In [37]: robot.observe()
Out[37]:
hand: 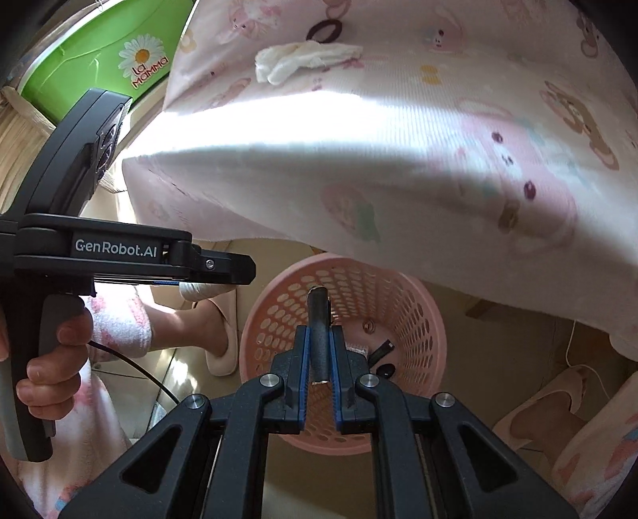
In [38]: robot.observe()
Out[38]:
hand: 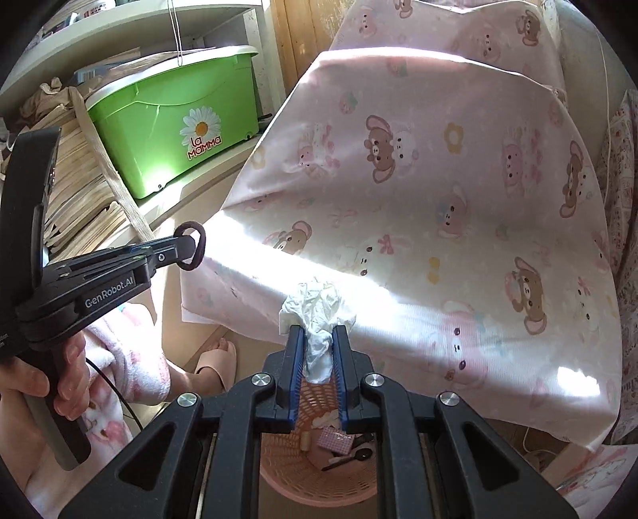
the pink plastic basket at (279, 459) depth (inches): 12.7
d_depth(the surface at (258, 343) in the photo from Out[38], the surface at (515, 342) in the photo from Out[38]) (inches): 20.3
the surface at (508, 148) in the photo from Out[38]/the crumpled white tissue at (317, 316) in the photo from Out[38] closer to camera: crumpled white tissue at (317, 316) in the photo from Out[38]
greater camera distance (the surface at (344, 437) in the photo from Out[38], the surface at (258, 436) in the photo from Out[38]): surface at (344, 437) in the photo from Out[38]
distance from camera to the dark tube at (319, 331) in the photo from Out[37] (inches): 4.6
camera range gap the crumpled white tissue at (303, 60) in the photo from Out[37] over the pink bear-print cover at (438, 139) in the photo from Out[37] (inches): 2.0
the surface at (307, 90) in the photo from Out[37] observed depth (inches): 4.5
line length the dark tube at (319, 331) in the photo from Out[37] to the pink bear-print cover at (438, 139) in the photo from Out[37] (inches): 3.9
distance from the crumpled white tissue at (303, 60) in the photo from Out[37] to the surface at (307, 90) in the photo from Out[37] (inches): 1.7
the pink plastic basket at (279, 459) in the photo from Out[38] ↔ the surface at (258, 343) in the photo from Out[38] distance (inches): 14.7
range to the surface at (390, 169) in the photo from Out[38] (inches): 11.3
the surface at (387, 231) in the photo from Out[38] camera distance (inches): 10.4
